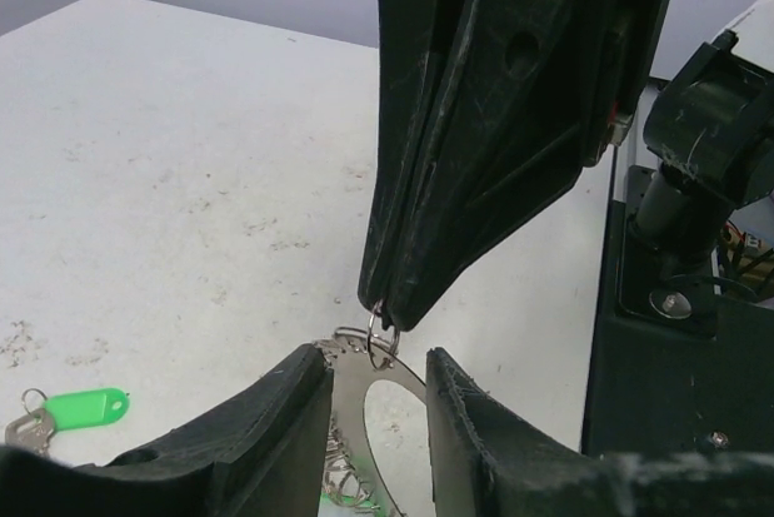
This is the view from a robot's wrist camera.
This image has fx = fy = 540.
Prompt: How far is the green tag at 95,407 beyond where the jaws currently end, along the gripper axis?
Response: 0.062 m

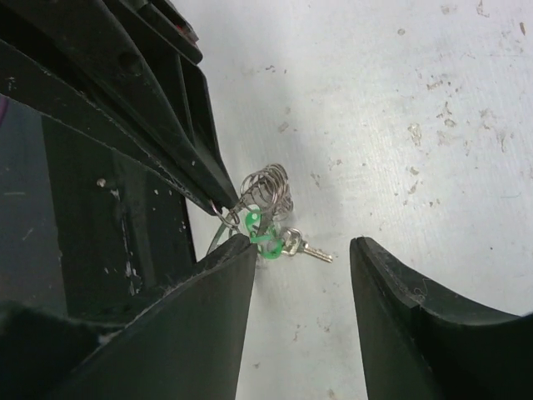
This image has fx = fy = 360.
Prompt: How far is the small silver key beyond where the jaws currently end, along the gripper axis?
Response: 0.099 m

